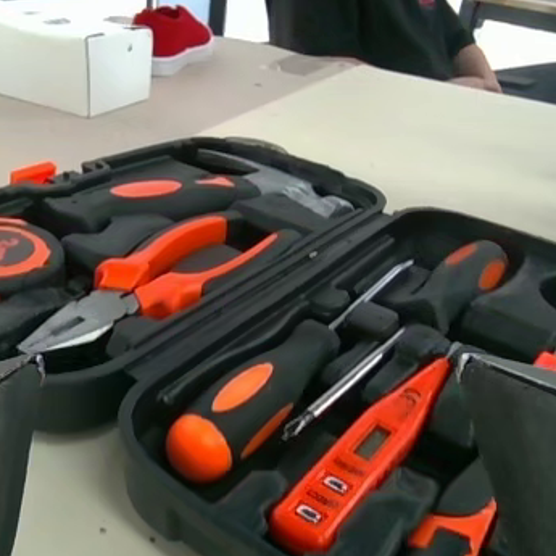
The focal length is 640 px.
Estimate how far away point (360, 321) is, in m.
0.247
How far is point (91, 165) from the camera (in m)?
0.349
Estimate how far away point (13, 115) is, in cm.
51.6
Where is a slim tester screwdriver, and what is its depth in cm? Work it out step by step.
Location: (358, 456)
Endpoints: (344, 433), (388, 474)
Span in pixels = sqrt((388 - 344)^2 + (474 - 433)^2) = 60 px
Actual span ≈ 1.8 cm
Distance from the camera = focal length * actual span / span in pixels = 640 * 1.8 / 60 = 19.2 cm
